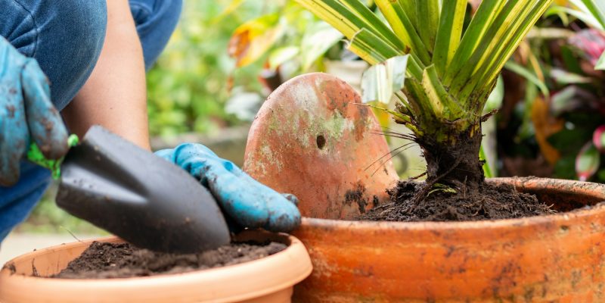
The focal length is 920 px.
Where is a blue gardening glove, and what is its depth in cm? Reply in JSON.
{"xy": [236, 190], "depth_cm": 80.7}
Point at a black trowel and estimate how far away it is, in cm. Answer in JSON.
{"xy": [139, 195], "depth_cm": 73.4}
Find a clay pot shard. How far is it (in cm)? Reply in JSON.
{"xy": [321, 148], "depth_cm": 97.6}
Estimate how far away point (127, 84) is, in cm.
109.8
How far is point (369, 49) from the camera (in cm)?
82.5
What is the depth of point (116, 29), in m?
1.127
